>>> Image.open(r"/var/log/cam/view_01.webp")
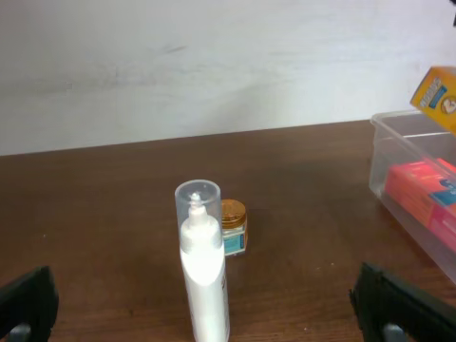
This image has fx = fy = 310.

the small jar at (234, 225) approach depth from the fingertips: 18.5 centimeters.
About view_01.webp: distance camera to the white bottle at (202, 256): 19.3 centimeters.
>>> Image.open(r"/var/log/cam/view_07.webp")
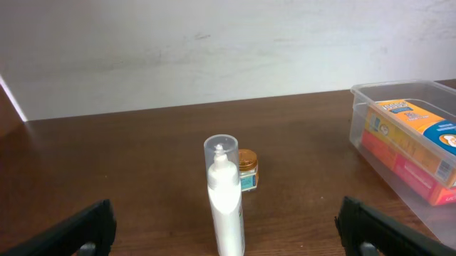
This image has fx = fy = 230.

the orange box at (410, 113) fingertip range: 34.2 centimeters.
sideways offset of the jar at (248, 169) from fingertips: 2.7 centimeters right.
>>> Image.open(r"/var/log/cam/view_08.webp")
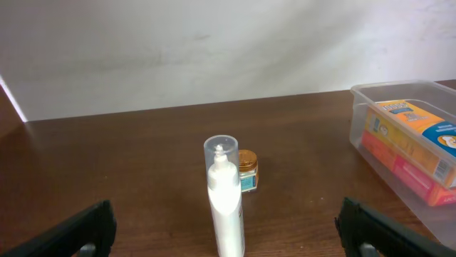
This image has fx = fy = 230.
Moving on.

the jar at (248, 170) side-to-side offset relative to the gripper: 2.7 centimeters right.
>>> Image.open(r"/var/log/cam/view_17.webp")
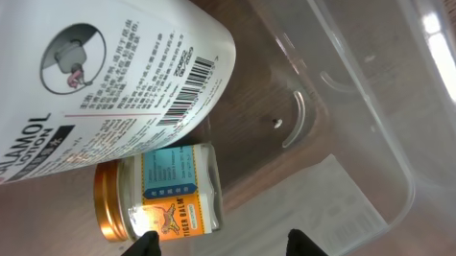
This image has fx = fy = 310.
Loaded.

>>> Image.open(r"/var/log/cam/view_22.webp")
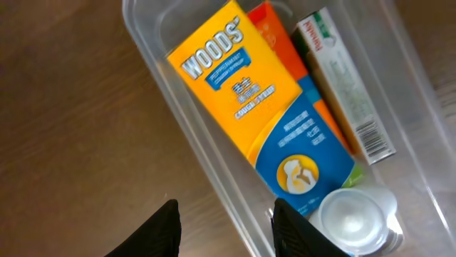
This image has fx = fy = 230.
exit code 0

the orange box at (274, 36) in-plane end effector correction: 3.6 centimeters right; 5.8 centimeters up.
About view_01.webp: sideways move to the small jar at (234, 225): 2.7 centimeters right.
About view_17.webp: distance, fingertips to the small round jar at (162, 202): 3.9 centimeters.
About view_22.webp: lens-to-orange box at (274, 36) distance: 18.0 centimeters.
